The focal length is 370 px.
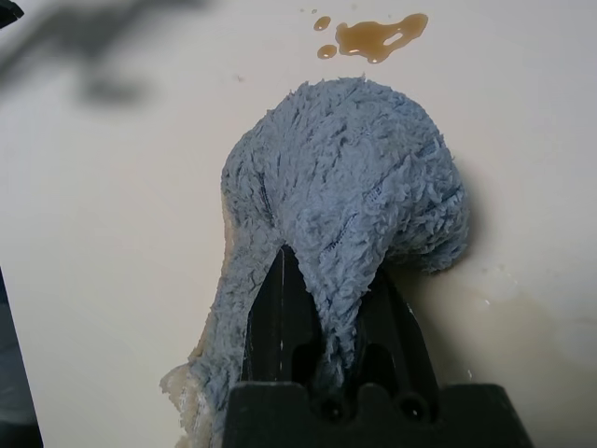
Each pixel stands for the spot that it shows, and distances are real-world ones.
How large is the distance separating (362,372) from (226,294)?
0.053 meters

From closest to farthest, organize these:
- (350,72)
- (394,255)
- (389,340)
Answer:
1. (389,340)
2. (394,255)
3. (350,72)

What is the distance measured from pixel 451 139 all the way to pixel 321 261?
7.5 centimetres

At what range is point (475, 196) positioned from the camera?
0.118 m

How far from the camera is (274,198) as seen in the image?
11.2cm

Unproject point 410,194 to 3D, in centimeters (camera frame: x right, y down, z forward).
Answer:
(2.9, -0.7, 9.1)

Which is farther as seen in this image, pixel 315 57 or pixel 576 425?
pixel 315 57

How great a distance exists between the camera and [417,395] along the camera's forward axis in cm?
6.5

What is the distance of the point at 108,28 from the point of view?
0.268m

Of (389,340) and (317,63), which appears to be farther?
(317,63)

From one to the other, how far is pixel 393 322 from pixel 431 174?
3.9 centimetres

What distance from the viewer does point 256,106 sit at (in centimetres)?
17.7

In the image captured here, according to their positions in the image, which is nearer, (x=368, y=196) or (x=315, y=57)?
(x=368, y=196)

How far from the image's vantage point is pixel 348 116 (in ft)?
0.324

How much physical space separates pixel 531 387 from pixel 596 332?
2.1 centimetres

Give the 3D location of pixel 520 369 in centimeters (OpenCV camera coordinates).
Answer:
(6.0, 3.8, 9.5)

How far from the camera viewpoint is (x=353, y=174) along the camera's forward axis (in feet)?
0.299

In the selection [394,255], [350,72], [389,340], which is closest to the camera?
[389,340]

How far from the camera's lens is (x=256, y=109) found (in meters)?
0.176

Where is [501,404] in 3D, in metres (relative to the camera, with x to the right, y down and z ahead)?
(0.035, 0.030, 0.061)

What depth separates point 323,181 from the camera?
0.095m

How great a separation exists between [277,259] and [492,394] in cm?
5.8

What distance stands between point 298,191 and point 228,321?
4.6 centimetres
